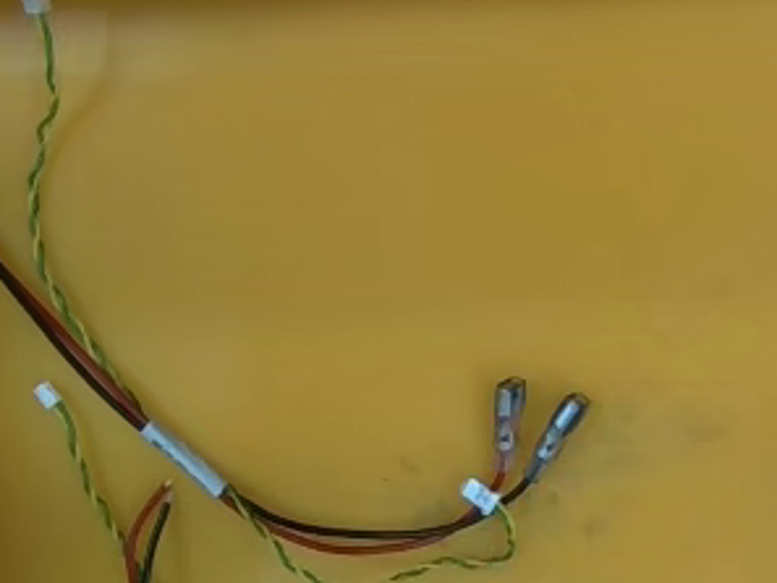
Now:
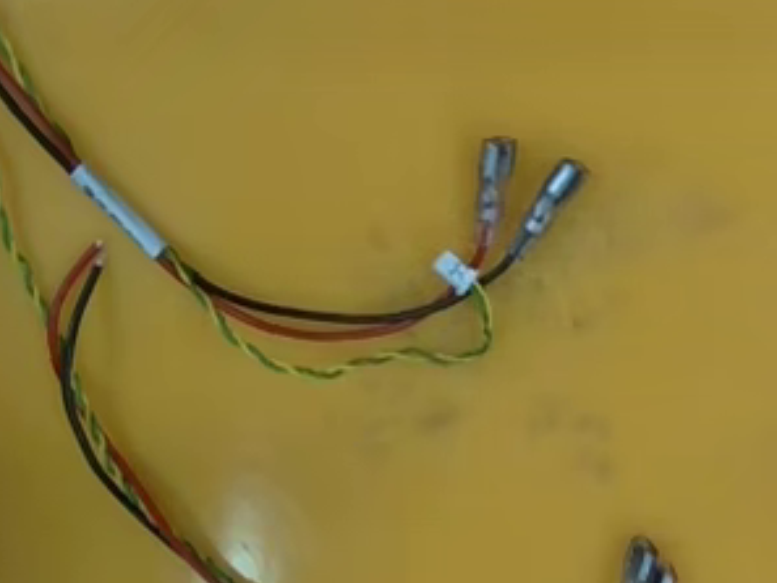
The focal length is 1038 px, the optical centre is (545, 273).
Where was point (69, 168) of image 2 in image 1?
[139, 426]
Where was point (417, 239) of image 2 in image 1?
[443, 466]
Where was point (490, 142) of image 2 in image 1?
[503, 386]
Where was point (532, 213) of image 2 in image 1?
[543, 442]
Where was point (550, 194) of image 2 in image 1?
[558, 427]
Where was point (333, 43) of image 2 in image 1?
[362, 310]
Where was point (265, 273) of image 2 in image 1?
[314, 501]
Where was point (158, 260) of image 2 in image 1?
[220, 498]
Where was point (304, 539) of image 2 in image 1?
out of view
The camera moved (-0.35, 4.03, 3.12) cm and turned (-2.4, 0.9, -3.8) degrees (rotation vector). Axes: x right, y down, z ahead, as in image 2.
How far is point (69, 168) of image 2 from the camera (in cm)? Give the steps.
Match in image 1: (139, 426)
Lens distortion: small
With the camera's turn undone = (139, 426) rotated by (2.4, -0.9, 3.8) degrees = (114, 355)
Parallax in y = 355 - 168 = 187 px
Pixels from centre = 355 - 273 = 82 px
Depth = (focal length * move down - pixels from centre * move ahead) / parallax = (1038 * 4.03 - 82 * 3.12) / 187 = (4183.14 - 255.84) / 187 = 3927.3 / 187 = 21.0 cm
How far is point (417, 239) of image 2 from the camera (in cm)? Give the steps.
Match in image 1: (443, 466)
Lens distortion: small
With the camera's turn undone = (443, 466) rotated by (2.4, -0.9, 3.8) degrees = (416, 414)
Parallax in y = 414 - 239 = 175 px
Pixels from centre = 414 - 273 = 141 px
Depth = (focal length * move down - pixels from centre * move ahead) / parallax = (1038 * 4.03 - 141 * 3.12) / 175 = (4183.14 - 439.92) / 175 = 3743.22 / 175 = 21.4 cm
